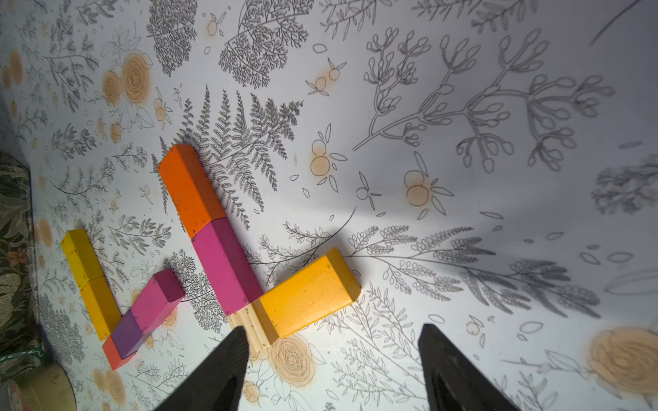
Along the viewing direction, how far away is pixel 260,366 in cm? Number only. 18.0
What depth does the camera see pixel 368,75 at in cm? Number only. 12.4
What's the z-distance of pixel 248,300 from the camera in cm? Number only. 15.8
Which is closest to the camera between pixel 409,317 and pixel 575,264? pixel 575,264
